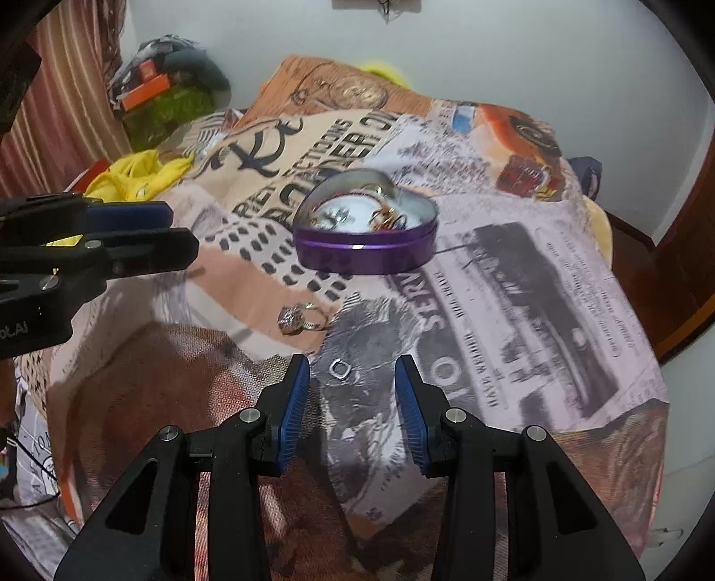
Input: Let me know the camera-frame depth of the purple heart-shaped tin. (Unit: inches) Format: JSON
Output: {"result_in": 6.9}
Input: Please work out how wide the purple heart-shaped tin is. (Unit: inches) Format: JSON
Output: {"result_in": 3.8}
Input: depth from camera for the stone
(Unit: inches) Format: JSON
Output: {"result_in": 6.3}
